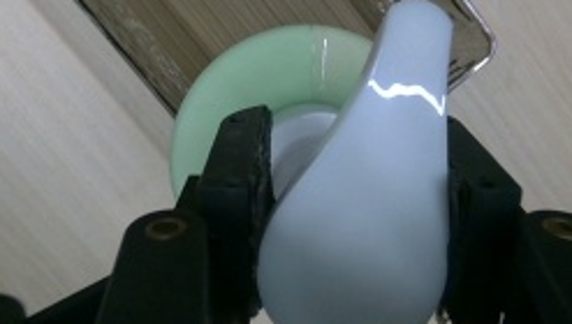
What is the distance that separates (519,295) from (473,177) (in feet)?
0.061

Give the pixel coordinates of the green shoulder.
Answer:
(232, 89)

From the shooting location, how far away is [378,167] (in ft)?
0.279

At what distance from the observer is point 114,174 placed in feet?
1.078

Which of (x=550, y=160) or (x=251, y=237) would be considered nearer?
(x=251, y=237)

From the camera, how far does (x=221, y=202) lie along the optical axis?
0.257 ft

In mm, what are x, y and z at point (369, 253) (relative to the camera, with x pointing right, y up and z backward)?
(14, -15, -84)

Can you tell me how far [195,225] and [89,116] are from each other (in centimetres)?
27.4

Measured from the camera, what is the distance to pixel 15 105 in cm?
31.7

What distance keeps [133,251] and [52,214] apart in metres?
0.294

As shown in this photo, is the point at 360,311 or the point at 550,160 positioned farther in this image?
the point at 550,160

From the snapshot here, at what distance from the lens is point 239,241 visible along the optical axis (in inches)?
3.17

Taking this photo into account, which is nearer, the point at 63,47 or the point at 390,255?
the point at 390,255

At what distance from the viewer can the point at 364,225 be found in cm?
8.4

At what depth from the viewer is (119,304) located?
59mm

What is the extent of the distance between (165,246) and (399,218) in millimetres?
38

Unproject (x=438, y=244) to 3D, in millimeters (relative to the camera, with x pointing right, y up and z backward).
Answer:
(25, -13, -84)

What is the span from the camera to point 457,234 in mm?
81
